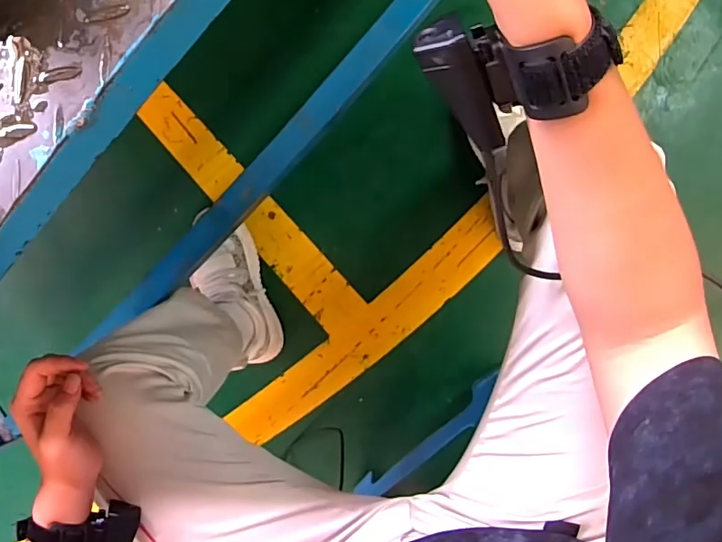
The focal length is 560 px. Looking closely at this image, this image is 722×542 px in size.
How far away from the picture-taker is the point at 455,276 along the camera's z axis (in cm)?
93.3

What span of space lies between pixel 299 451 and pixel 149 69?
872 mm

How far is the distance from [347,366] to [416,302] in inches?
6.41

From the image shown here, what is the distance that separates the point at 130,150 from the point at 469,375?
766 millimetres

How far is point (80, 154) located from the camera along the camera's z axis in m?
0.251

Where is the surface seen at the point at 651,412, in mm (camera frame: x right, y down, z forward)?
(164, 82, 267)

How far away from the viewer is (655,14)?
829 millimetres

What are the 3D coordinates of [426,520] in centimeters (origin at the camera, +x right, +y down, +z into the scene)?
(8.3, 24.7, 51.8)

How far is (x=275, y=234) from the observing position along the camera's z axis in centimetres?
95.3

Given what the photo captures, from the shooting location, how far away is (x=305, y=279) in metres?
0.964

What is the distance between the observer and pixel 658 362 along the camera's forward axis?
0.910ft

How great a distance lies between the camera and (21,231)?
264mm

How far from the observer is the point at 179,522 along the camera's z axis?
1.493 ft

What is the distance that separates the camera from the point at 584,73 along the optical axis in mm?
221

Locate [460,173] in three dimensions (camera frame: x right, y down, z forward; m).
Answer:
(0.164, -0.147, 0.883)
